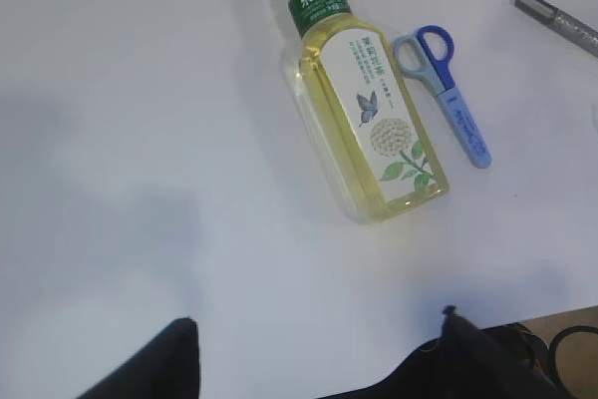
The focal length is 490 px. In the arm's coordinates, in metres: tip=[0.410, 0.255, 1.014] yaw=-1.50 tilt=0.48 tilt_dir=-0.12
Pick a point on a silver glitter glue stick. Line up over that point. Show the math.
Silver glitter glue stick: pixel (552, 17)
Going straight down, the gripper lands at: (281, 299)
Gap right in the picture ≈ 0.219 m
Gap up in the picture ≈ 0.230 m
Picture right, in the arm's axes = (cos(yaw), sin(yaw)) = (cos(-1.50), sin(-1.50)) = (0.071, -0.997)
Picture up, in the arm's axes = (-sin(yaw), cos(yaw)) = (0.997, 0.071)
Move = gap right × picture right + gap up × picture up = 0.219 × (0.071, -0.997) + 0.230 × (0.997, 0.071) = (0.245, -0.202) m
Goal = tip + move = (0.410, 0.255) + (0.245, -0.202) = (0.655, 0.053) m
Distance to move = √(0.245² + (-0.202)²) = 0.318 m
Lined up before the move (within 0.02 m)? 0.318 ≥ 0.02, so no
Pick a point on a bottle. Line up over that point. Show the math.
Bottle: pixel (380, 145)
Going straight down, the gripper lands at: (281, 299)
Gap right in the picture ≈ 0.063 m
Gap up in the picture ≈ 0.105 m
Picture right, in the arm's axes = (cos(yaw), sin(yaw)) = (cos(-1.50), sin(-1.50)) = (0.071, -0.997)
Picture up, in the arm's axes = (-sin(yaw), cos(yaw)) = (0.997, 0.071)
Move = gap right × picture right + gap up × picture up = 0.063 × (0.071, -0.997) + 0.105 × (0.997, 0.071) = (0.109, -0.055) m
Goal = tip + move = (0.410, 0.255) + (0.109, -0.055) = (0.519, 0.200) m
Distance to move = √(0.109² + (-0.055)²) = 0.122 m
Lined up before the move (within 0.02 m)? 0.122 ≥ 0.02, so no
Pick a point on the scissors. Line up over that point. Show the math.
Scissors: pixel (435, 74)
Going straight down, the gripper lands at: (281, 299)
Gap right in the picture ≈ 0.120 m
Gap up in the picture ≈ 0.179 m
Picture right, in the arm's axes = (cos(yaw), sin(yaw)) = (cos(-1.50), sin(-1.50)) = (0.071, -0.997)
Picture up, in the arm's axes = (-sin(yaw), cos(yaw)) = (0.997, 0.071)
Move = gap right × picture right + gap up × picture up = 0.120 × (0.071, -0.997) + 0.179 × (0.997, 0.071) = (0.187, -0.107) m
Goal = tip + move = (0.410, 0.255) + (0.187, -0.107) = (0.597, 0.148) m
Distance to move = √(0.187² + (-0.107)²) = 0.215 m
Lined up before the move (within 0.02 m)? 0.215 ≥ 0.02, so no
